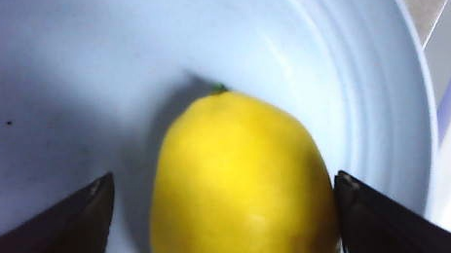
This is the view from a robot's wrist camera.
**Find the distance between the yellow lemon at pixel x=244, y=235 and the camera.
A) 109mm
B) 59mm
C) 17mm
D) 32mm**
A)

**How far should you strafe to line up with the yellow lemon at pixel x=244, y=235 in mm?**
5mm right

